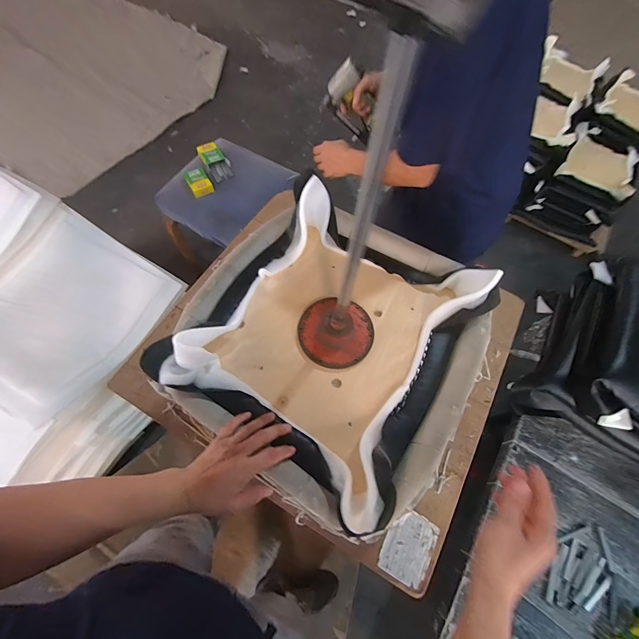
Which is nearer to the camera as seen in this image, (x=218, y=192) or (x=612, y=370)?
(x=612, y=370)

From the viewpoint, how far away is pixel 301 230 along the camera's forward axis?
693 mm

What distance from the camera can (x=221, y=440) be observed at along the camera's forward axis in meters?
0.52

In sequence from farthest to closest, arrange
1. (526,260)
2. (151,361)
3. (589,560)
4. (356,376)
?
1. (526,260)
2. (589,560)
3. (356,376)
4. (151,361)

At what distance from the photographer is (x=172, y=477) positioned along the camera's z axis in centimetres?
45.5

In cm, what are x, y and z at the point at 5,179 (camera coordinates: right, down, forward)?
(-109.1, -48.7, 113.5)

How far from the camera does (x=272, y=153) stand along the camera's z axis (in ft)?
8.10

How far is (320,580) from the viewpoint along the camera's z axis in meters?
1.12

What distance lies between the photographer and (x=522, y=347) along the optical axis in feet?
3.53

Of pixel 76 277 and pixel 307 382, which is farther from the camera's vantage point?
pixel 76 277

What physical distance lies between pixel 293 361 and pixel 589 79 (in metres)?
2.59

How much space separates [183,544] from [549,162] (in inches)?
90.87

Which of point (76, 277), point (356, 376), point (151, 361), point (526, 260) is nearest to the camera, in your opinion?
point (151, 361)

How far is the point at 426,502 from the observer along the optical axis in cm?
57.1

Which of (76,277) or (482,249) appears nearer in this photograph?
(482,249)

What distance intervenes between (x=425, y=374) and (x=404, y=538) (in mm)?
283

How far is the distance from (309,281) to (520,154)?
1.610 feet

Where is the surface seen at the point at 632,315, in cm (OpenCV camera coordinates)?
(72.2, -0.9, 75.3)

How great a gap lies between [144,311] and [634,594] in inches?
59.78

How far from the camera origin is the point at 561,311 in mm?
1016

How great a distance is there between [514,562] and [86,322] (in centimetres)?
129.8

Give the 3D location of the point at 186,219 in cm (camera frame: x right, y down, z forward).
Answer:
(-50.8, -38.4, 124.8)

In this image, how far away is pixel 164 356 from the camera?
1.852ft
